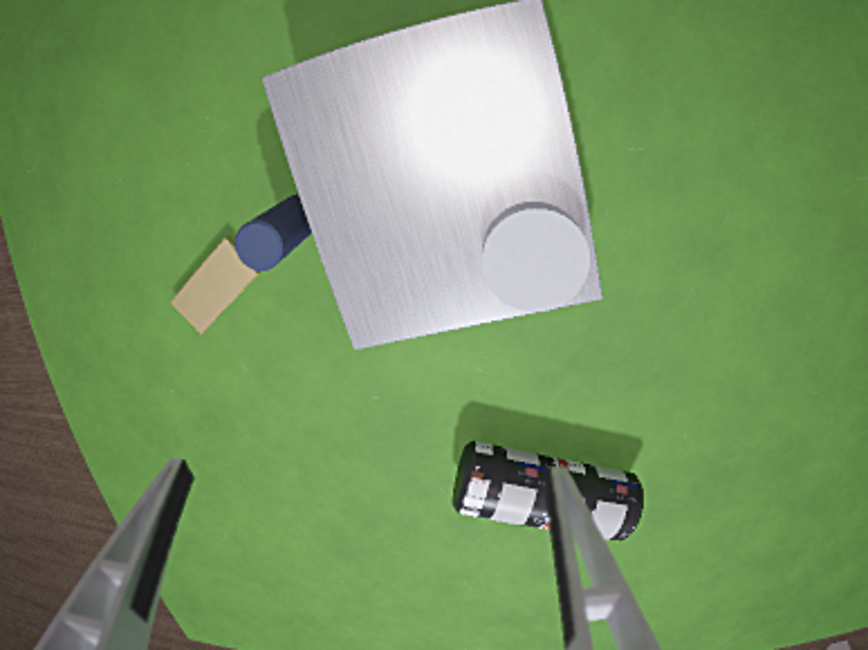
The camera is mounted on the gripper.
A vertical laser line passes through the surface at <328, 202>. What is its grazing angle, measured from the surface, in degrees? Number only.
90
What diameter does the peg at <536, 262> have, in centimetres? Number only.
5
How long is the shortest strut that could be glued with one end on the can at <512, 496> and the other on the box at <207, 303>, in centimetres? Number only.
18
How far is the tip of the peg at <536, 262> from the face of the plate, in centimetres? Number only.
2
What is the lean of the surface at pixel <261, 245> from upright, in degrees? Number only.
90
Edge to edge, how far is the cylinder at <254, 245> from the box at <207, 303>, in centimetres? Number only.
3
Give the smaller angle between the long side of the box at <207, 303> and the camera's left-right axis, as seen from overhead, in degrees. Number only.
41
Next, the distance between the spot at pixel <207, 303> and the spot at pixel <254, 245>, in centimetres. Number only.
11
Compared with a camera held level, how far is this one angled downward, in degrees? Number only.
64
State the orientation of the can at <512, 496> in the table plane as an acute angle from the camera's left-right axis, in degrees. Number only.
12
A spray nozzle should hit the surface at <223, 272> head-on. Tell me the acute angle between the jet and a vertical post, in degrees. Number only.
0
